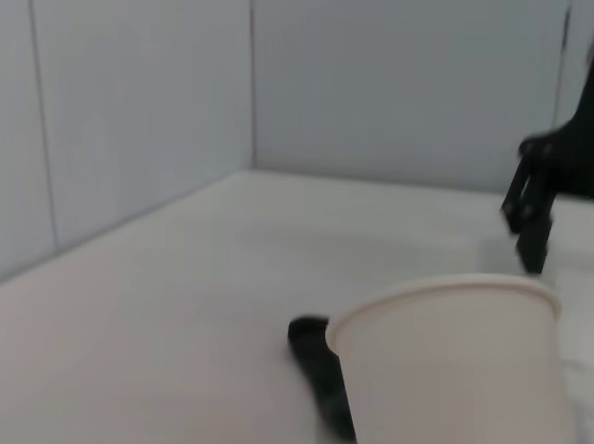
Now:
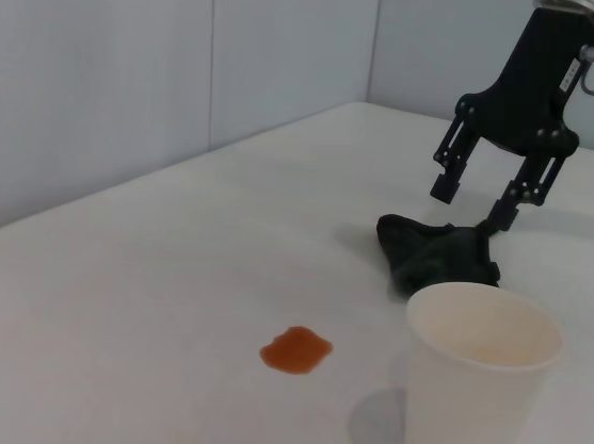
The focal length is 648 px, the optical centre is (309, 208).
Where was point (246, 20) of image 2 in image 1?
[90, 87]
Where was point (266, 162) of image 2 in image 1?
[134, 260]
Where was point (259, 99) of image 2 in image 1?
[120, 181]
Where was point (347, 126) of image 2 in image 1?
[234, 200]
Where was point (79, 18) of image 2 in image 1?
out of view
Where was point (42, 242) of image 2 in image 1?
out of view
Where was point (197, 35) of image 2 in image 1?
[21, 110]
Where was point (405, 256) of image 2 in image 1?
[334, 376]
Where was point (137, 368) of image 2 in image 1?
out of view
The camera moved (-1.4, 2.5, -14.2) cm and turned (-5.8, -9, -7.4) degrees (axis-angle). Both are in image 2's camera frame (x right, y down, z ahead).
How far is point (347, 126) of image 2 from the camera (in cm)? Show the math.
In image 1: (234, 200)
Lens distortion: small
Corrected for the turn = (234, 200) rotated by (5.8, 9, 7.4) degrees = (342, 131)
Shift in x = 342 - 347 = -5 px, too small to triangulate
Depth ≈ 90.3 cm
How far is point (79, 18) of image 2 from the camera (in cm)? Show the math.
In image 1: out of view, so can't triangulate
Depth ≈ 54.9 cm
